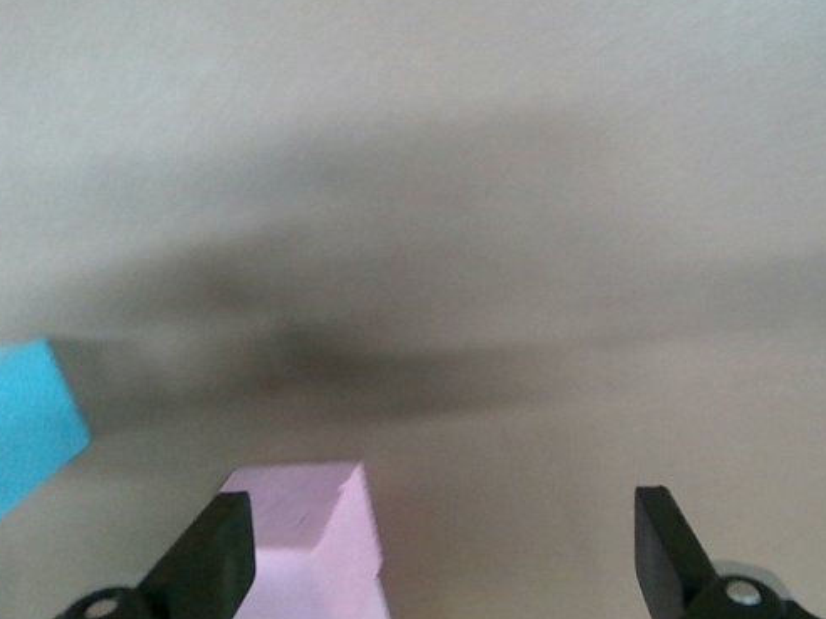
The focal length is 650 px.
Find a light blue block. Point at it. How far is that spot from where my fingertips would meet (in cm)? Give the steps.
Where the fingertips would meet: pixel (446, 497), depth ≈ 16.4 cm
Light blue block: pixel (17, 426), depth ≈ 26.7 cm
Forward = object depth - fingertip depth = 26.7 - 16.4 = 10.3 cm
Right of the fingertips ≈ -18.5 cm
Down from the fingertips ≈ 0.9 cm
Straight-line distance = √(forward² + right² + down²) = √(10.3² + (-18.5)² + 0.9²) = 21.2 cm
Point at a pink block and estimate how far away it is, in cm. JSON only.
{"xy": [304, 606], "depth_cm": 24.7}
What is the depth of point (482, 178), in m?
0.255
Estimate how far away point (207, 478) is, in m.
0.314
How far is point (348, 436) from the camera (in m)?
0.299
